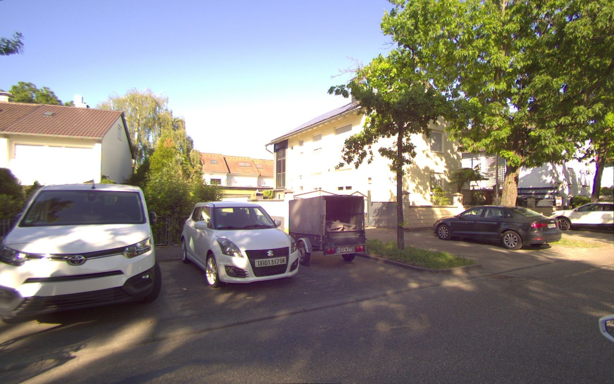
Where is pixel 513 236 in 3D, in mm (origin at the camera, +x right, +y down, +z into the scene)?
(6820, 1371, 10504)

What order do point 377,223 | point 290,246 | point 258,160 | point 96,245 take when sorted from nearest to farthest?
1. point 96,245
2. point 290,246
3. point 377,223
4. point 258,160

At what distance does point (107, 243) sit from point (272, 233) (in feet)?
9.09

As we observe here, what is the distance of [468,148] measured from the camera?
15.2 metres

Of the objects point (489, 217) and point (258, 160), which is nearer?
point (489, 217)

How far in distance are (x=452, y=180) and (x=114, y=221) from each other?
2141cm

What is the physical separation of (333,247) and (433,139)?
16487 millimetres

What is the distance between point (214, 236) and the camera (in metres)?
5.81

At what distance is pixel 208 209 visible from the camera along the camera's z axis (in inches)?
286

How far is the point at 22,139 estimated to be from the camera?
64.9ft

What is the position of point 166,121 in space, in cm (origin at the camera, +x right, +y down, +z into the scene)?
(-1372, -670, 3030)

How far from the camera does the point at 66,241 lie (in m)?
3.86

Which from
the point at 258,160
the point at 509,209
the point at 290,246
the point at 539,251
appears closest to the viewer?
the point at 290,246

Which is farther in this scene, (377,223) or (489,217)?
(377,223)

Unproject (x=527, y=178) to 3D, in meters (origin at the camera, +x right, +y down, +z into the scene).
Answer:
(20.90, -1.48, 30.18)

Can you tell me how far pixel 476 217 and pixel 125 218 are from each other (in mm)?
11327

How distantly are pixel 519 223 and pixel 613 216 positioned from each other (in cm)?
1043

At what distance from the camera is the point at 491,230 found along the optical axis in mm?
11178

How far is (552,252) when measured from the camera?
9418mm

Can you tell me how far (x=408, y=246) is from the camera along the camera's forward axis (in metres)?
8.99

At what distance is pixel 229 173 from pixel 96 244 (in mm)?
51481

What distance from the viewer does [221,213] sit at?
27.1 feet
